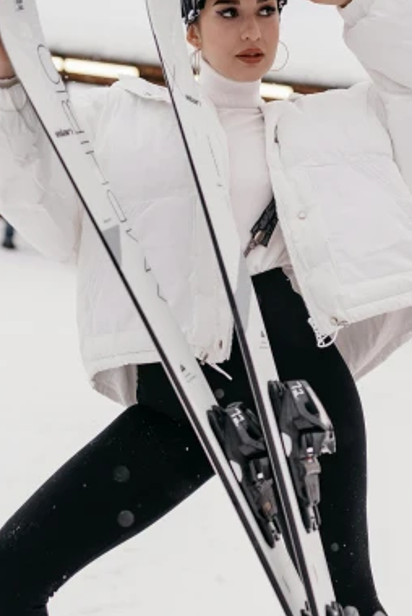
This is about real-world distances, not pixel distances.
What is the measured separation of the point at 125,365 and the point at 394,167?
0.59m

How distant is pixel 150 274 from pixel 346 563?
61 cm

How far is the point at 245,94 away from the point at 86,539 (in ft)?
2.80

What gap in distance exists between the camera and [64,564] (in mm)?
1815

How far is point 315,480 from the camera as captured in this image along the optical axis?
1.58m

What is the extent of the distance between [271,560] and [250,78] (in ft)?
2.83

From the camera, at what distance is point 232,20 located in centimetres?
188

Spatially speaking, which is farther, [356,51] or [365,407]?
[365,407]

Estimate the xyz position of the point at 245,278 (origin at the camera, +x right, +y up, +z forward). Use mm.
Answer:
(64, 48, 1681)

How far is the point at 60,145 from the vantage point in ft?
5.86

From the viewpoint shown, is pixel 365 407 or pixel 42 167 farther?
pixel 365 407

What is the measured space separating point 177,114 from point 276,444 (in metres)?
0.58

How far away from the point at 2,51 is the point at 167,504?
2.74 ft

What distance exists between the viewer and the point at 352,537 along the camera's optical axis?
5.90 feet

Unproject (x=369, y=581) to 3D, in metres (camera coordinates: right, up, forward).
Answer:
(0.29, -0.49, 1.81)

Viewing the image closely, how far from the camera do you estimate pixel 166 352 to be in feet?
5.48

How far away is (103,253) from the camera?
184 cm

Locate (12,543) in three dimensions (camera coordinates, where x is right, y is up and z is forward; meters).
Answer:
(-0.34, -0.42, 1.82)

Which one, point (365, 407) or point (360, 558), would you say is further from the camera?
point (365, 407)

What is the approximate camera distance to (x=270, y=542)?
1.62 metres

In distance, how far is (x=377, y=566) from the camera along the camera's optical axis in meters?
3.75
